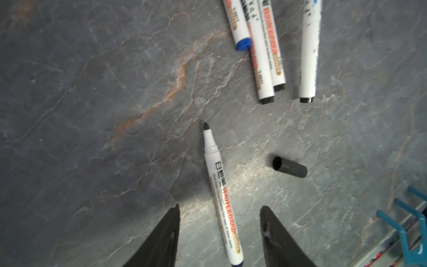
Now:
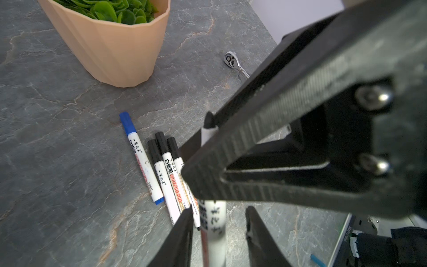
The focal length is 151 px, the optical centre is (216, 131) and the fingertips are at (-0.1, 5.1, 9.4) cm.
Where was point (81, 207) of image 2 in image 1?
[139, 20]
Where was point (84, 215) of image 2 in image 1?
[144, 32]
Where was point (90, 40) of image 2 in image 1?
out of view
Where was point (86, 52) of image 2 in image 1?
out of view
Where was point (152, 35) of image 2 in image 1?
out of view
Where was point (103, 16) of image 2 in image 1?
out of view
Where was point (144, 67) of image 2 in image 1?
out of view
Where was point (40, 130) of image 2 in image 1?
out of view
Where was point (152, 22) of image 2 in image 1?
out of view
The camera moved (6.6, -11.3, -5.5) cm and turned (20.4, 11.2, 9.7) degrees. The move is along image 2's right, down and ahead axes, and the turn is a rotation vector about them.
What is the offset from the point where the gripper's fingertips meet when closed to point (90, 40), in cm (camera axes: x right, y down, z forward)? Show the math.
In image 1: out of view, so can't triangulate
Depth by eye ≈ 15.9 cm
Right of the camera ≈ -13.4 cm
Down from the camera ≈ -9.0 cm
Offset = (right, down, depth) - fingertips = (-13.4, -9.0, 15.9) - (-0.1, 5.1, 9.4) = (-13.3, -14.1, 6.5) cm
Is that point where the fingertips would close? no
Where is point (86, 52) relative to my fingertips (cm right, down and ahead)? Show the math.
In image 1: out of view, so can't triangulate
Depth by eye ≈ 17.7 cm
Right of the camera ≈ -15.3 cm
Down from the camera ≈ -8.7 cm
Offset = (right, down, depth) - fingertips = (-15.3, -8.7, 17.7) - (-0.1, 5.1, 9.4) = (-15.2, -13.8, 8.3) cm
Is that point where the fingertips would close? no
